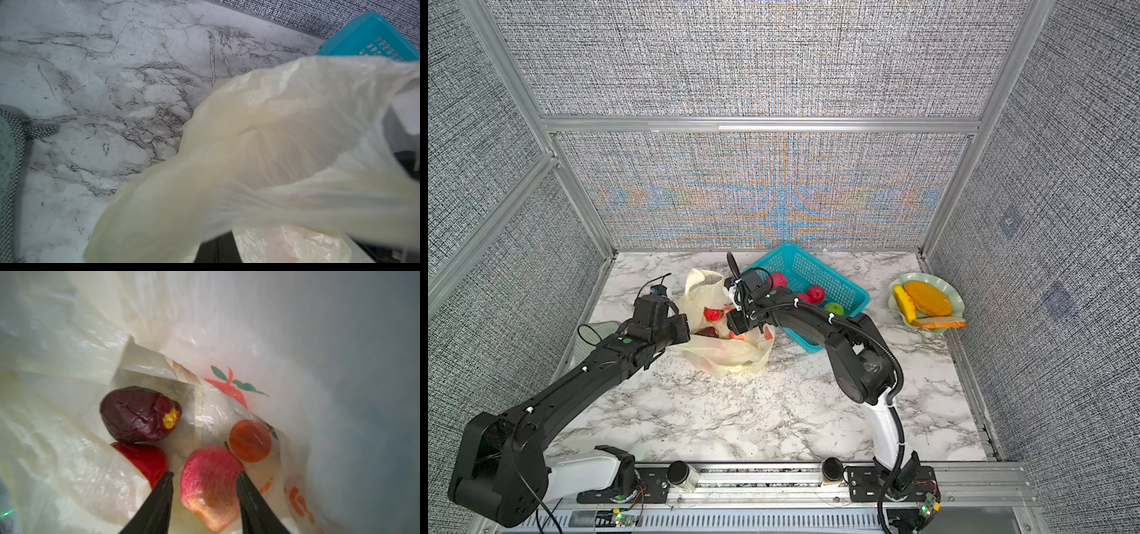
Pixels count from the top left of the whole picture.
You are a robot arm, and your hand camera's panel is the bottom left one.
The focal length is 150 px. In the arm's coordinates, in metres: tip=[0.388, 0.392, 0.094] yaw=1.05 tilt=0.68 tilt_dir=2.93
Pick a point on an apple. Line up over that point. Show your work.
Apple: pixel (211, 485)
Where the gripper would land: (212, 475)
Offset right in the picture ≈ 0.000 m
Offset up in the picture ≈ -0.006 m
Picture right, in the arm's axes = (cos(yaw), sin(yaw)) = (cos(1.05), sin(1.05)) = (0.498, 0.867)
Picture up, in the arm's axes = (-sin(yaw), cos(yaw)) = (-0.867, 0.498)
Move = offset right · picture right + offset up · picture up = 0.000 · (0.498, 0.867) + (-0.006) · (-0.867, 0.498) = (0.005, -0.003) m
Target = tip + move = (0.388, 0.392) + (0.005, -0.003) = (0.393, 0.389) m
Length of the move = √(0.005² + (-0.003)²) = 0.006 m
Already lined up (within 0.02 m)? 0.006 < 0.02, so yes
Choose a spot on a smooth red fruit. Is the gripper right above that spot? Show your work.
Smooth red fruit: pixel (145, 461)
Where the gripper would land: (212, 475)
Offset right in the picture ≈ -0.066 m
Offset up in the picture ≈ 0.005 m
Picture right, in the arm's axes = (cos(yaw), sin(yaw)) = (cos(1.05), sin(1.05)) = (0.498, 0.867)
Picture up, in the arm's axes = (-sin(yaw), cos(yaw)) = (-0.867, 0.498)
Move = offset right · picture right + offset up · picture up = -0.066 · (0.498, 0.867) + 0.005 · (-0.867, 0.498) = (-0.037, -0.055) m
Target = tip + move = (0.388, 0.392) + (-0.037, -0.055) = (0.351, 0.337) m
Length of the move = √((-0.037)² + (-0.055)²) = 0.066 m
Lined up (within 0.02 m)? 0.066 ≥ 0.02, so no
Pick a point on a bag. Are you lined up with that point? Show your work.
Bag: pixel (75, 475)
Where the gripper would land: (212, 475)
Offset right in the picture ≈ -0.095 m
Offset up in the picture ≈ 0.001 m
Picture right, in the arm's axes = (cos(yaw), sin(yaw)) = (cos(1.05), sin(1.05)) = (0.498, 0.867)
Picture up, in the arm's axes = (-sin(yaw), cos(yaw)) = (-0.867, 0.498)
Move = offset right · picture right + offset up · picture up = -0.095 · (0.498, 0.867) + 0.001 · (-0.867, 0.498) = (-0.048, -0.082) m
Target = tip + move = (0.388, 0.392) + (-0.048, -0.082) = (0.340, 0.310) m
Length of the move = √((-0.048)² + (-0.082)²) = 0.095 m
Lined up (within 0.02 m)? 0.095 ≥ 0.02, so no
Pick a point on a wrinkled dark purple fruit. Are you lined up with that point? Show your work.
Wrinkled dark purple fruit: pixel (138, 414)
Where the gripper would land: (212, 475)
Offset right in the picture ≈ -0.067 m
Offset up in the picture ≈ 0.045 m
Picture right, in the arm's axes = (cos(yaw), sin(yaw)) = (cos(1.05), sin(1.05)) = (0.498, 0.867)
Picture up, in the arm's axes = (-sin(yaw), cos(yaw)) = (-0.867, 0.498)
Move = offset right · picture right + offset up · picture up = -0.067 · (0.498, 0.867) + 0.045 · (-0.867, 0.498) = (-0.072, -0.036) m
Target = tip + move = (0.388, 0.392) + (-0.072, -0.036) = (0.316, 0.356) m
Length of the move = √((-0.072)² + (-0.036)²) = 0.080 m
Lined up (within 0.02 m)? 0.080 ≥ 0.02, so no
